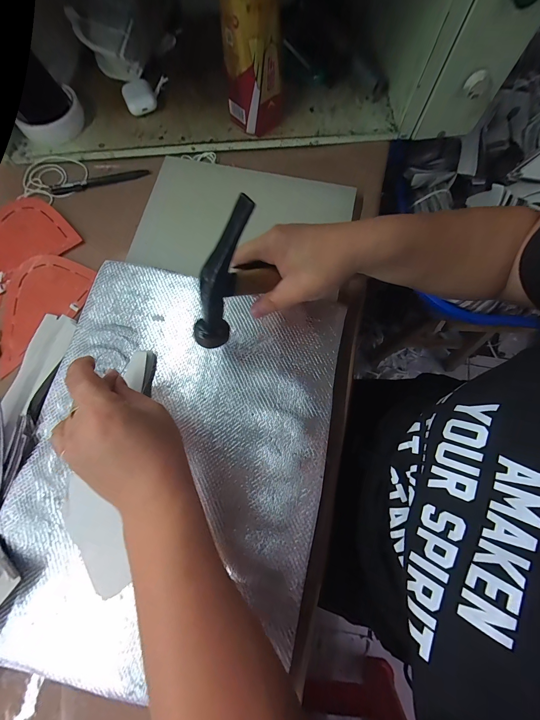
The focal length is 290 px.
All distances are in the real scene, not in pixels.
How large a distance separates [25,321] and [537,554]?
530 millimetres

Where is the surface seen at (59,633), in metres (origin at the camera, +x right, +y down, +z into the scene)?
(-0.188, 0.244, 0.257)

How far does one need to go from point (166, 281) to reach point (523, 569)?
392mm

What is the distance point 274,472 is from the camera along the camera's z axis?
29.4 centimetres

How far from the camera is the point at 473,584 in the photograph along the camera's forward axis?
0.175 metres

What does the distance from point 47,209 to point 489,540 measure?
590 mm

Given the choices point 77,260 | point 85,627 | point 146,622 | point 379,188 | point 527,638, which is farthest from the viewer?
point 379,188

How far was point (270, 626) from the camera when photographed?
0.859ft

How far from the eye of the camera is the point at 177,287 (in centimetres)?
34.7

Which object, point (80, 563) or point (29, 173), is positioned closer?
point (80, 563)

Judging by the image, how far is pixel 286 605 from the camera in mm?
267

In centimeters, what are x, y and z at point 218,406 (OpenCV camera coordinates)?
(-5.5, 5.0, 31.2)

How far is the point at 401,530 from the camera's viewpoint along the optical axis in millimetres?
271

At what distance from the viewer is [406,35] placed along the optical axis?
16.27 inches

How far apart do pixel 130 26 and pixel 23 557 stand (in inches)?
26.90

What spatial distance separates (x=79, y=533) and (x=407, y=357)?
103.7 centimetres

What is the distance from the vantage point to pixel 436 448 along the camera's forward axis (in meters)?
0.223

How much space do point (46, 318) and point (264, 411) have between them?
0.295m

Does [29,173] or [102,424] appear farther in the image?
[29,173]

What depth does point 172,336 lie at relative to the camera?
1.085 feet

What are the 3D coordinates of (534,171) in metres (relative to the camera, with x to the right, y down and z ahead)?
(0.393, -0.279, 0.428)

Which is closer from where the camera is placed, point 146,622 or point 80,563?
point 146,622

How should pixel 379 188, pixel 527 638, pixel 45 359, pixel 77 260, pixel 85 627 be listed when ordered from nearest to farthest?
pixel 527 638 → pixel 85 627 → pixel 45 359 → pixel 77 260 → pixel 379 188
